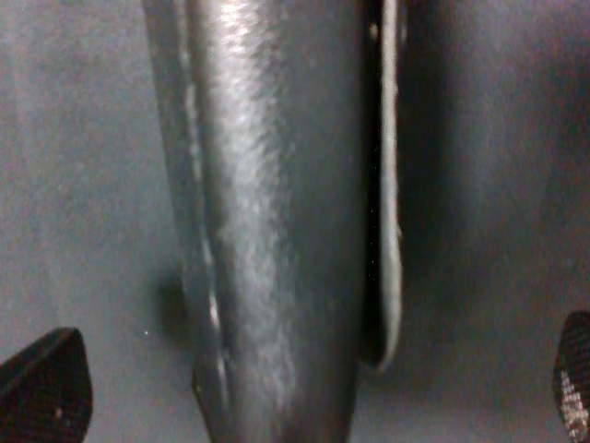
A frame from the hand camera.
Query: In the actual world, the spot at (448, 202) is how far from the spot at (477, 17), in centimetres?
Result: Around 4.5 centimetres
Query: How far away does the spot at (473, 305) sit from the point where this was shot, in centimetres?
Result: Around 15.7 centimetres
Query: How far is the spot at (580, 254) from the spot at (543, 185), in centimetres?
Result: Around 2.3 centimetres
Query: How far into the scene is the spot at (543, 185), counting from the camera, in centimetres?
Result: Around 14.4 centimetres
